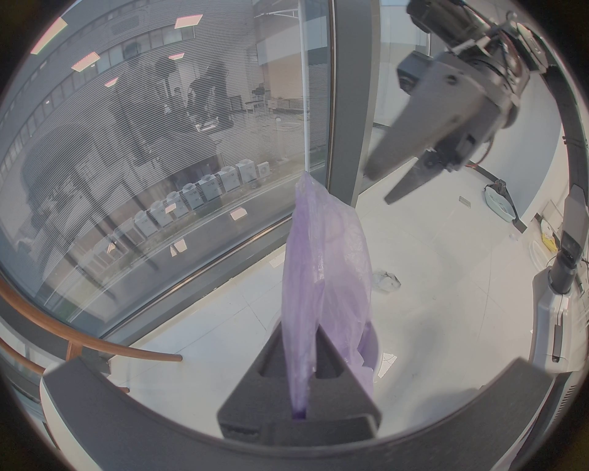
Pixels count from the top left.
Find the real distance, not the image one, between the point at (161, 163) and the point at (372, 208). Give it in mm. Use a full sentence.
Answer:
The distance of the point at (161, 163) from the point at (372, 208) is about 968 mm.
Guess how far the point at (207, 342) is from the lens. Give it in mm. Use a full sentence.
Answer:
The depth of the point at (207, 342) is 441 mm.
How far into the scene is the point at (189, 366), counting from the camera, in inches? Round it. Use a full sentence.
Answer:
In camera coordinates, the point at (189, 366) has a depth of 15 in.
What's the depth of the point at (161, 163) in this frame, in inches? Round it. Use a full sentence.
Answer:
The point at (161, 163) is at a depth of 12 in.
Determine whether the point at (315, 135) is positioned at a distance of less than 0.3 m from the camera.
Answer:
no
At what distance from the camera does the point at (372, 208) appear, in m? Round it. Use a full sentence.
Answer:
The range from the camera to the point at (372, 208) is 0.86 m.
